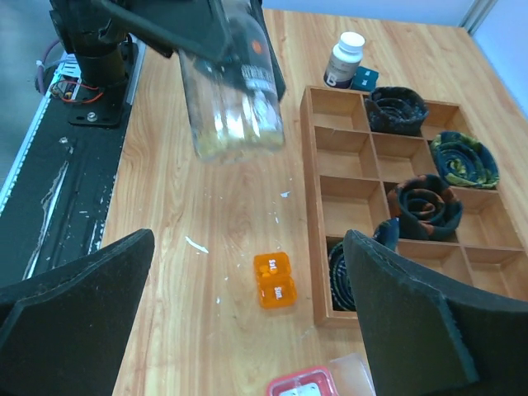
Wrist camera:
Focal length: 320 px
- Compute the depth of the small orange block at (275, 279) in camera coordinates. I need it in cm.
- Roughly 35.1 centimetres from the viewpoint.
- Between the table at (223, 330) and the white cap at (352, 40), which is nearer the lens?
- The table.
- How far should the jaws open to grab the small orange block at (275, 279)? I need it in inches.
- My estimate is 1.5 inches.
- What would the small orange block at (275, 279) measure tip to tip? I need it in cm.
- 5.9 centimetres end to end.
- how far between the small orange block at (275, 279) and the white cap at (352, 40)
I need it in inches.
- 15.6 inches
